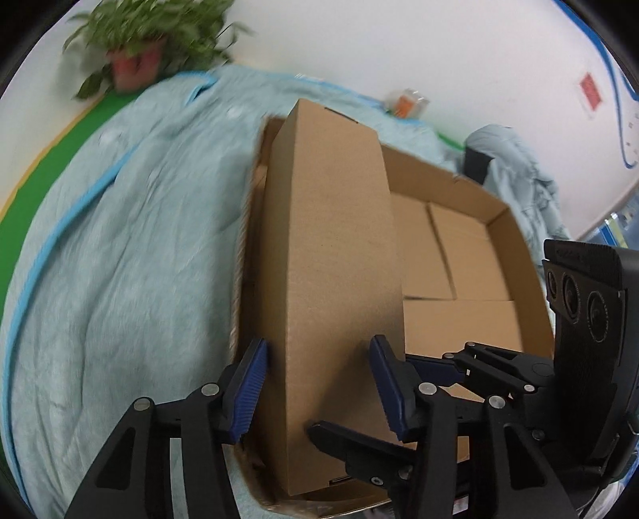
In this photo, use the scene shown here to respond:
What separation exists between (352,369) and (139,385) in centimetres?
20.6

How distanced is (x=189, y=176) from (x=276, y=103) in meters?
0.370

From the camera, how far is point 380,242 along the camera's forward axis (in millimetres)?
147

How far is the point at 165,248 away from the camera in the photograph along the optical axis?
0.797 ft

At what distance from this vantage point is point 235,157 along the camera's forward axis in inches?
13.63

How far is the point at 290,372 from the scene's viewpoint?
103mm

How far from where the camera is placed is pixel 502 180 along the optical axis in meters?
0.464

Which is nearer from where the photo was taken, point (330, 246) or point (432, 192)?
point (330, 246)

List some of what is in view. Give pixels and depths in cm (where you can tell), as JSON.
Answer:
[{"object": "large open cardboard carton", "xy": [507, 256], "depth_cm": 41.9}, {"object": "crumpled blue duvet", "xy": [523, 176]}, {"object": "potted plant", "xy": [136, 60]}, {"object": "light blue quilt", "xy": [120, 248], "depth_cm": 21.2}, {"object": "tall closed brown cardboard box", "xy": [336, 280], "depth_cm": 12.5}]

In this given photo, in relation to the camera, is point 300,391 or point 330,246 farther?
point 330,246

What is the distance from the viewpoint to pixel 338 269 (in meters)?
0.127

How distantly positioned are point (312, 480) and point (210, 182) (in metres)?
0.353

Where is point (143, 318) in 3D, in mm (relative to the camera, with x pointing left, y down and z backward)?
(179, 43, -205)

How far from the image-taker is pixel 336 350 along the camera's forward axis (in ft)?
0.377

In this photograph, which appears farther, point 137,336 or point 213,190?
point 213,190

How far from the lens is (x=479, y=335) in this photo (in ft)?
1.066

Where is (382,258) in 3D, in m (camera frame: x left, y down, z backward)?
(-0.038, -0.011, -0.143)

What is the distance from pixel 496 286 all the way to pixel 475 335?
0.480ft
